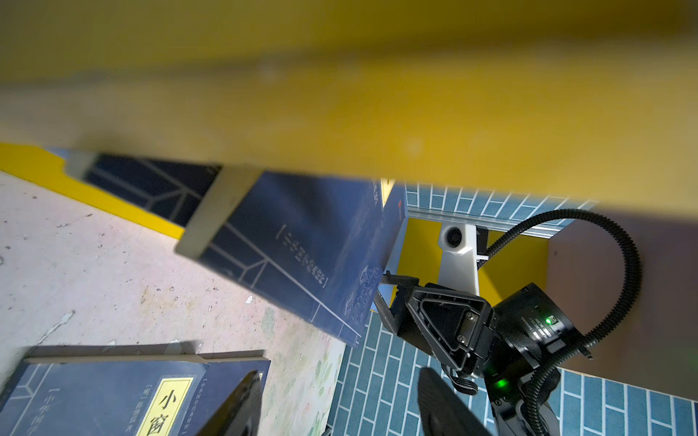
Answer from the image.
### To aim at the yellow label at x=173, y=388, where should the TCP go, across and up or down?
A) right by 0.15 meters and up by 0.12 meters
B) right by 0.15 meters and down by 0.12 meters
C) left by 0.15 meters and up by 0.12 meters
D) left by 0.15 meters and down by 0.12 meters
D) left by 0.15 meters and down by 0.12 meters

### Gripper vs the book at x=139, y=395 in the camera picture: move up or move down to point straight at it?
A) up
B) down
B) down

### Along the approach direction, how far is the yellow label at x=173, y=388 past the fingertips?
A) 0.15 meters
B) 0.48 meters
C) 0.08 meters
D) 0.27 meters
C) 0.08 meters

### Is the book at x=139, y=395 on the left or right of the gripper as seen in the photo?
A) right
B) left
B) left

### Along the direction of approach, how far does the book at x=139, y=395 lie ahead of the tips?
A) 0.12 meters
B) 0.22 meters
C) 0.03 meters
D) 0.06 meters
D) 0.06 meters

